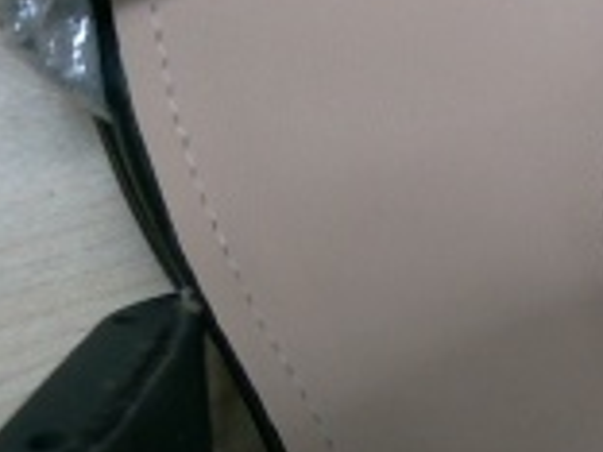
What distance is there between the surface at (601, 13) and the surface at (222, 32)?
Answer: My estimate is 53 mm.
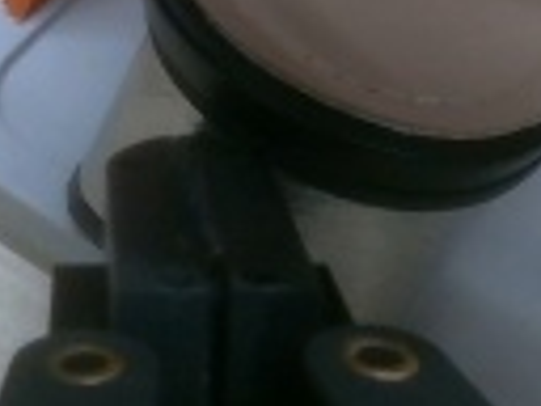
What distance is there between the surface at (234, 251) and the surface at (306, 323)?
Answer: My estimate is 8 mm.
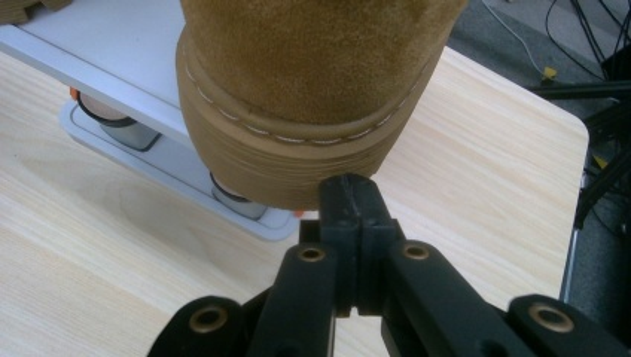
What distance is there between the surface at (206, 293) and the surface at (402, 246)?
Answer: My estimate is 247 mm.
